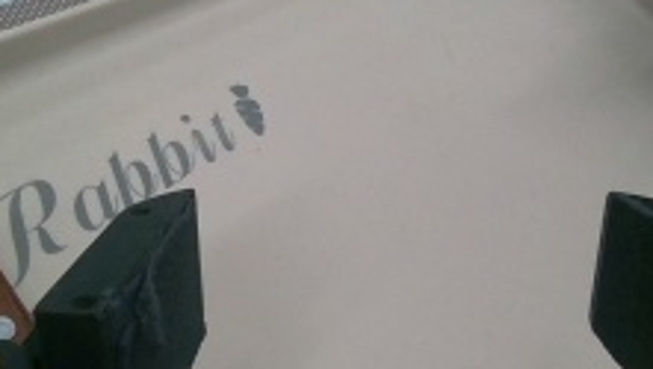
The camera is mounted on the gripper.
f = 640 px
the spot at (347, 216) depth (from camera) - 20cm
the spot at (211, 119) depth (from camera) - 20cm
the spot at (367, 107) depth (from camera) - 23cm
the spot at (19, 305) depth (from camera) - 14cm
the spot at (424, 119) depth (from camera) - 24cm
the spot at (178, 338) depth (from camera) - 9cm
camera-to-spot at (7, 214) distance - 16cm
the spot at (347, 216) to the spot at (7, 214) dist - 9cm
